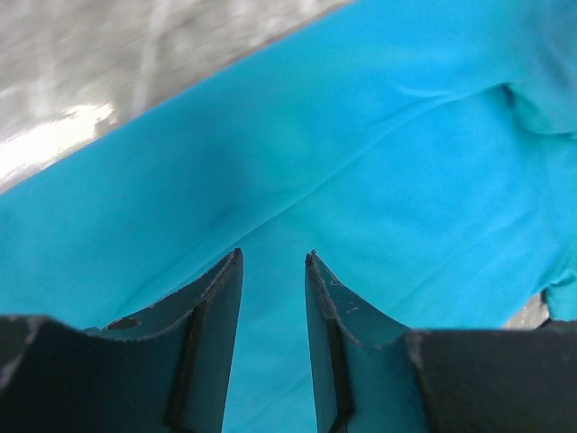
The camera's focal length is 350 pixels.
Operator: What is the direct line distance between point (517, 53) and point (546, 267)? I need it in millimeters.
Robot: 217 mm
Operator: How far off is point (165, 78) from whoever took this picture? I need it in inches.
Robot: 7.7 in
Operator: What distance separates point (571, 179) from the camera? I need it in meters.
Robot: 0.362 m
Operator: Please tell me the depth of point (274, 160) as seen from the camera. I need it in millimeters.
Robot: 227 mm
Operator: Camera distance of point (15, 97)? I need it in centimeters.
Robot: 17.1 cm
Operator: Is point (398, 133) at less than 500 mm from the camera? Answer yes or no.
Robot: yes
